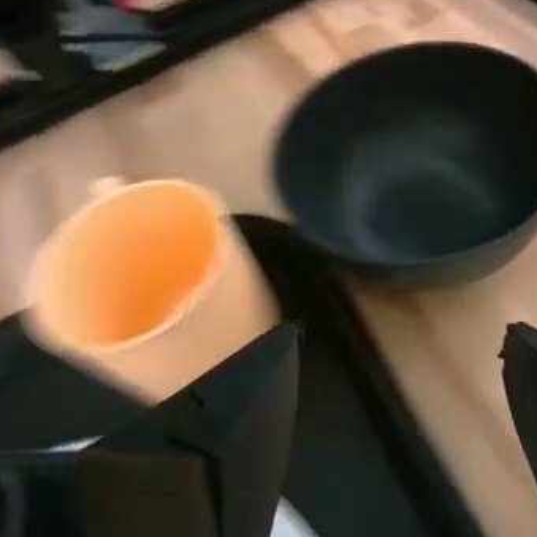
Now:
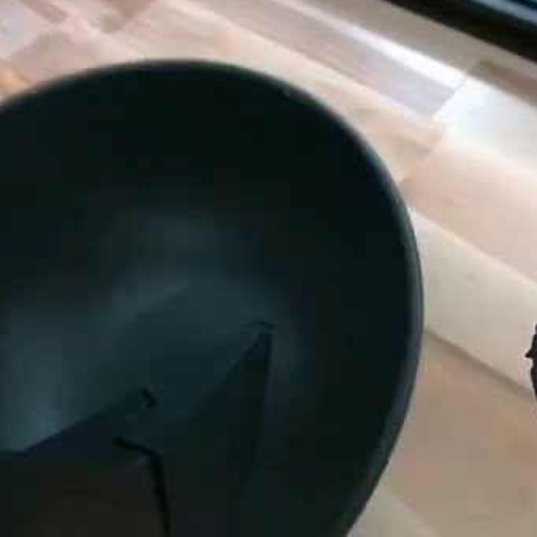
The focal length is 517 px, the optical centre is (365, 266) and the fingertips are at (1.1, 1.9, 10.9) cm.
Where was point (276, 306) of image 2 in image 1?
[482, 185]
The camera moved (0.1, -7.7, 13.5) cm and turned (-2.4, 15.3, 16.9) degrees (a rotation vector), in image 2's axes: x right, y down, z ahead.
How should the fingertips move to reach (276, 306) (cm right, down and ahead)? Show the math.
In image 1: (482, 185)
Lens distortion: small
Without the rotation = (482, 185) rotated by (2.4, -15.3, -16.9) degrees = (313, 154)
Shift in y = 154 - 306 = -152 px
Pixels from centre = 154 - 266 = -112 px
Depth = (focal length · move down - pixels from centre · move ahead) / shift = (517 · (-7.7) - (-112) · 13.5) / (-152) = (-3980.9 - (-1512)) / (-152) = -2468.9 / (-152) = 16.2 cm
Right of the camera = (x - centre x) · depth / focal length = (276 - 365) · 16.2 / 517 = -2.8 cm
Down from the camera = (y - centre y) · depth / focal length = (306 - 266) · 16.2 / 517 = 1.3 cm
Offset = (right, down, depth) - fingertips = (-2.8, 1.3, 16.2) - (1.1, 1.9, 10.9) = (-3.9, -0.6, 5.3) cm
Between the fingers? no
